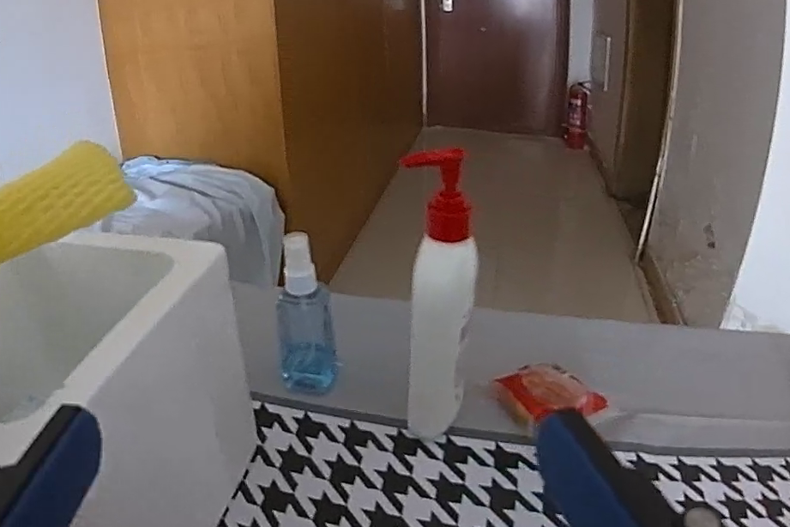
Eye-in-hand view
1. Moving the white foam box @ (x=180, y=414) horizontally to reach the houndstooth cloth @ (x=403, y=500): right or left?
right
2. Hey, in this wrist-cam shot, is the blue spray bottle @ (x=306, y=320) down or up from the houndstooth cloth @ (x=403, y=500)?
up
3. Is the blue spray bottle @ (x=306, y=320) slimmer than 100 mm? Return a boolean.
true
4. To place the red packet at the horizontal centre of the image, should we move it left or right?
left
